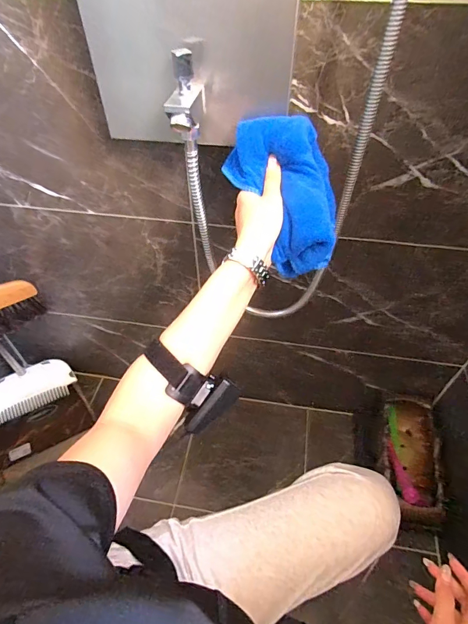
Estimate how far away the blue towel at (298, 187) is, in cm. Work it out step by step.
Edge pixels: (256, 117), (311, 272)
True size ≈ 17.9 cm
Size in the image = √((311 - 256)² + (272 - 117)²) = 164 px
Focal length ≈ 370 px
Depth = focal length × true size / size in the image = 370 × 17.9 / 164 = 40.4 cm
